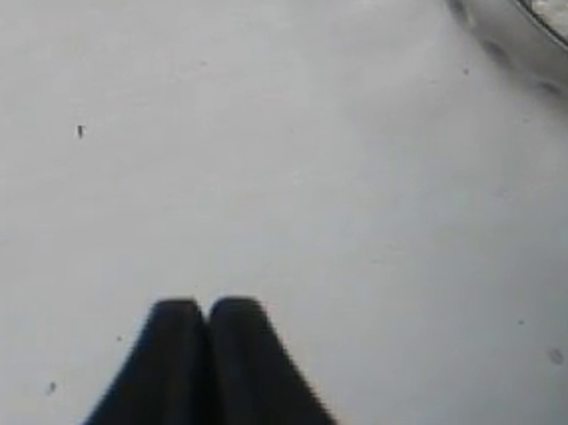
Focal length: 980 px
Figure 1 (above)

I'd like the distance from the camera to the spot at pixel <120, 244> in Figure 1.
About 27.4 centimeters

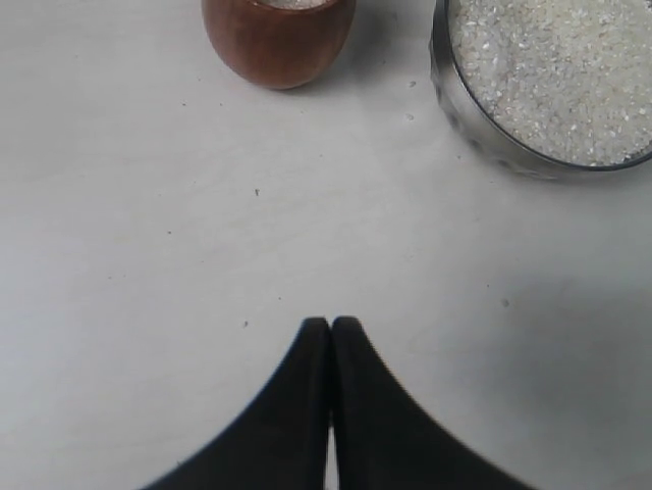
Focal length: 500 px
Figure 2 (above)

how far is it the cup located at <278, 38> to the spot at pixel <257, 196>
About 8.5 centimeters

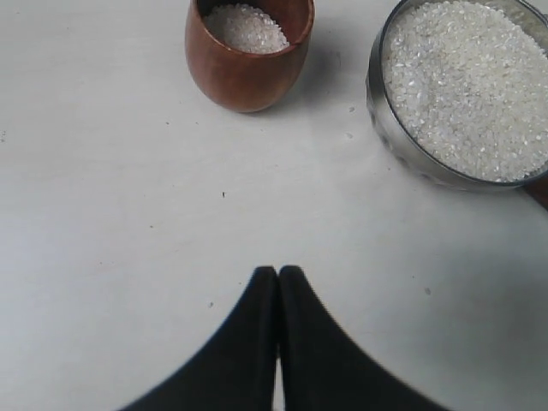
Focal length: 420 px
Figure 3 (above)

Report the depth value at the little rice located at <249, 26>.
About 27.7 centimeters

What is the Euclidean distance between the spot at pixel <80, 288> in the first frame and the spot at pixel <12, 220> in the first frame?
About 2.6 centimeters

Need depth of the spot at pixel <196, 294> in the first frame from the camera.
About 27.8 centimeters

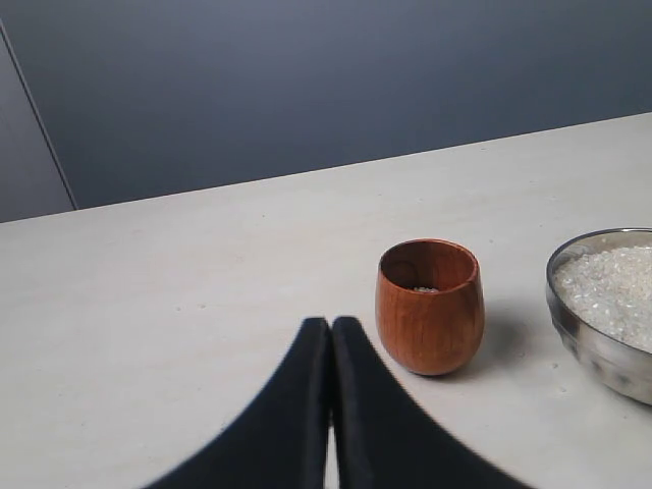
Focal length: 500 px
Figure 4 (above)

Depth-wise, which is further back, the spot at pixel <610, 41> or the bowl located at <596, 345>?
The spot at pixel <610, 41>

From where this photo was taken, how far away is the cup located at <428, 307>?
About 31.7 centimeters

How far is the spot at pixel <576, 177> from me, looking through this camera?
About 60.8 centimeters

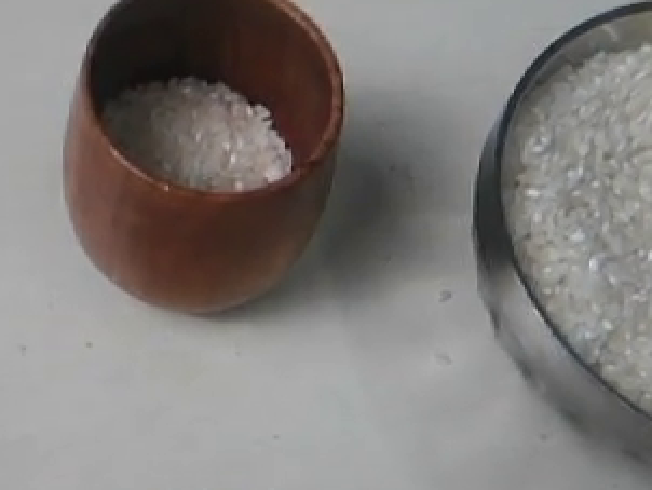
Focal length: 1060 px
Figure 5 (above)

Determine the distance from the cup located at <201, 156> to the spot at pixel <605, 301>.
About 11.8 centimeters

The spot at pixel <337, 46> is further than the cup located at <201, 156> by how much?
About 7.6 centimeters

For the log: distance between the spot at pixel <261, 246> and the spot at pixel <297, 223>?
About 1.1 centimeters

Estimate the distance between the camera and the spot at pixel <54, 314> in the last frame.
About 31.6 centimeters

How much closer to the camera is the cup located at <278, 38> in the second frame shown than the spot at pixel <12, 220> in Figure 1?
4.3 centimeters

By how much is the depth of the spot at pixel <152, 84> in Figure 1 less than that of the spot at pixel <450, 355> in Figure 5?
5.5 centimeters

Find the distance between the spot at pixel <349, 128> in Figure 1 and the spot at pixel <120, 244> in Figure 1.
About 7.8 centimeters

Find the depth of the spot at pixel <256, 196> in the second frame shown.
About 27.3 centimeters

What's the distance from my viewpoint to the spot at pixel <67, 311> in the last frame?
About 31.7 centimeters

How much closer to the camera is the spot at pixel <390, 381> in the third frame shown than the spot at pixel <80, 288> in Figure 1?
20.3 centimeters

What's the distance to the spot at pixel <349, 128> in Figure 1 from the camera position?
About 29.9 centimeters

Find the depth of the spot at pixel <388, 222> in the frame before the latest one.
About 56.5 centimeters

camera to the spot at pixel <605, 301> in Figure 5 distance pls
About 28.7 centimeters

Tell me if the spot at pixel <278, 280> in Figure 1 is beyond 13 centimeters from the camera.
Yep

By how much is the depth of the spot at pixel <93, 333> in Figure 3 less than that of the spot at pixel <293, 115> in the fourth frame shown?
70.0 centimeters

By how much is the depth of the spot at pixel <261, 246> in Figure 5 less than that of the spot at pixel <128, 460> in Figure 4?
5.2 centimeters

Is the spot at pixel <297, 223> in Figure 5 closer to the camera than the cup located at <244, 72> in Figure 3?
Nope

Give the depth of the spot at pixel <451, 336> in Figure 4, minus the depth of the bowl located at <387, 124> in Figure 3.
7.2 centimeters

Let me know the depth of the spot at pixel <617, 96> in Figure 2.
About 26.1 centimeters

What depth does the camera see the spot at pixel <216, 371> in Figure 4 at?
About 39.0 centimeters

